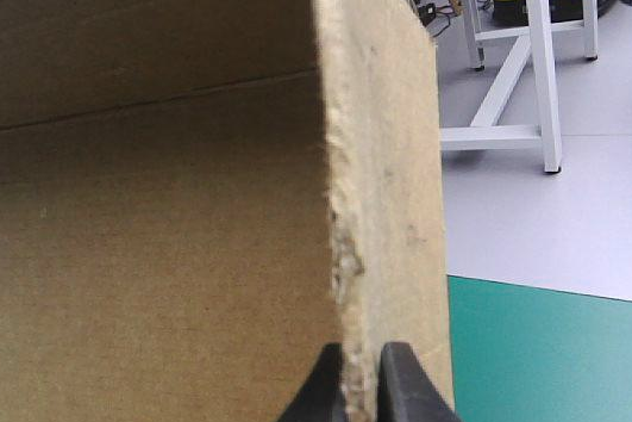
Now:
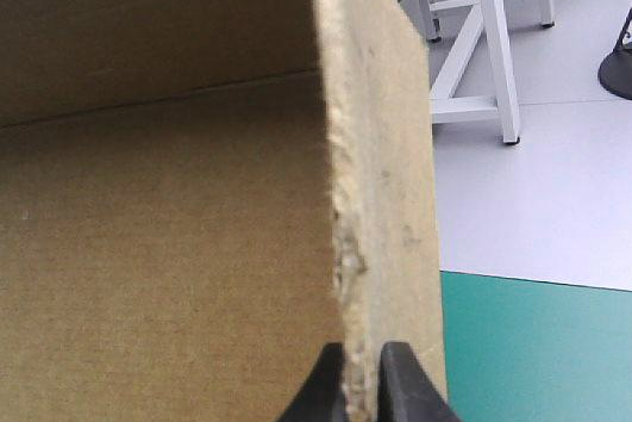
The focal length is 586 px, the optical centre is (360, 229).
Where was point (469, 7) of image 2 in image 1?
[514, 38]
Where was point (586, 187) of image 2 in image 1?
[625, 218]
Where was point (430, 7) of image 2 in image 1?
[475, 37]
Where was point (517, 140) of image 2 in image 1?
[558, 169]
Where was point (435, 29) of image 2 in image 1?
[479, 58]
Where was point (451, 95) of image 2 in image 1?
[494, 123]
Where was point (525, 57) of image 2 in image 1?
[568, 89]
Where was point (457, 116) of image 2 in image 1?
[499, 143]
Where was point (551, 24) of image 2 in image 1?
[595, 58]
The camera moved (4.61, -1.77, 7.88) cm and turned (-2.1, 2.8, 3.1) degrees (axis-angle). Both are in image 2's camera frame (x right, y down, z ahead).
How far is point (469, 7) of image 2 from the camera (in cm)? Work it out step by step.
Match in image 1: (514, 38)
Lens distortion: small
With the camera's turn undone = (514, 38) rotated by (2.1, -2.8, -3.1) degrees = (474, 9)
Parallax in x = 474 - 469 = 5 px, too small to triangulate
Depth ≈ 362.4 cm
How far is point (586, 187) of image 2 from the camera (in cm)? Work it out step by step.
Match in image 1: (625, 218)
Lens distortion: small
With the camera's turn undone = (625, 218) rotated by (2.1, -2.8, -3.1) degrees = (590, 184)
Parallax in x = 590 - 586 = 4 px, too small to triangulate
Depth ≈ 221.0 cm
